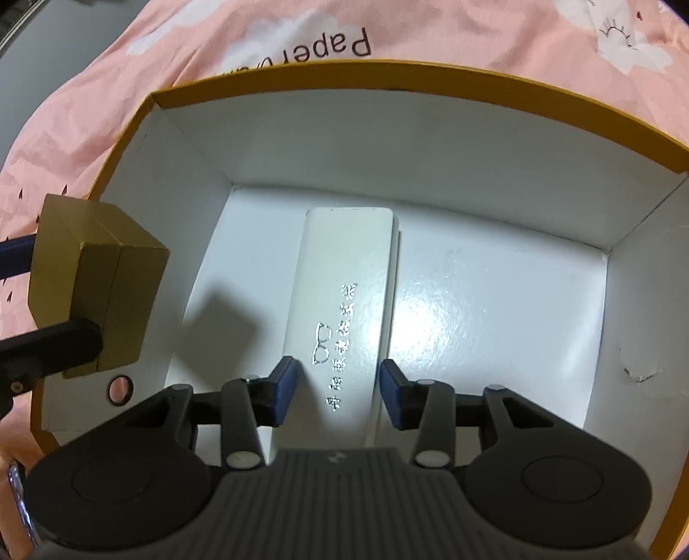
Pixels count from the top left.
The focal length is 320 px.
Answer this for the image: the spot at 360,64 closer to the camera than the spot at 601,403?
yes
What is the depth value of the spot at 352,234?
I'd say 6.4 inches.
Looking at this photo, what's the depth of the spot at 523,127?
It's roughly 4.1 inches from the lens.
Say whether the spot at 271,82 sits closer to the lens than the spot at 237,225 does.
yes
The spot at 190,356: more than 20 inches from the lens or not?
no
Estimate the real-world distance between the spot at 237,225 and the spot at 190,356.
~4.1 inches
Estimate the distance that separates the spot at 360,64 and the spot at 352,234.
I get 3.3 inches.
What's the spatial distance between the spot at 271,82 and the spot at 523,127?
It's about 4.4 inches.
